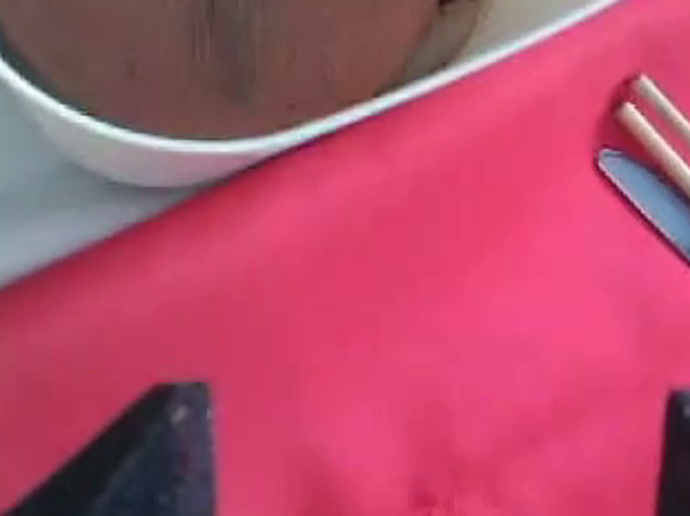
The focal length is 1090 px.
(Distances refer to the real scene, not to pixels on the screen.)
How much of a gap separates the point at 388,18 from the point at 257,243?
0.272ft

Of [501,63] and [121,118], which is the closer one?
[121,118]

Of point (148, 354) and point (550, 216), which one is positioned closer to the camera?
point (148, 354)

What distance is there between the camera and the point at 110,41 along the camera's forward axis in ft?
1.09

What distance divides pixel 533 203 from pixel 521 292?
0.03 meters

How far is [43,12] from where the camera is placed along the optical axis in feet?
1.07

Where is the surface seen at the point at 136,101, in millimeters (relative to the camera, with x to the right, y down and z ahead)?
(-62, -47, 333)

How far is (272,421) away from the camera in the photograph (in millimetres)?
349

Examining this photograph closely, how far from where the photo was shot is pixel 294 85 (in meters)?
0.34

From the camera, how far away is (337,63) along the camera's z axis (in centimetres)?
34.5

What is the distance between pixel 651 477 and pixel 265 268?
6.09 inches

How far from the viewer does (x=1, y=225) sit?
0.35 m

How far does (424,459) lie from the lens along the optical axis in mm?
362

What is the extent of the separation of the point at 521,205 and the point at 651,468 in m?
0.10

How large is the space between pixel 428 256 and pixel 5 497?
0.14m

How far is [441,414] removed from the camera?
36.4 centimetres

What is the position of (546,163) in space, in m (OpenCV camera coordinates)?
(0.071, -0.033, 0.378)

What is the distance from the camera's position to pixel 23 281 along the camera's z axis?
1.092 feet

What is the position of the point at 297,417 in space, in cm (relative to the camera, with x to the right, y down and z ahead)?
(-1.5, 5.0, 35.1)

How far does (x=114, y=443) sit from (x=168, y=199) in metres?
0.26

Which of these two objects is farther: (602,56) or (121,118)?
(602,56)
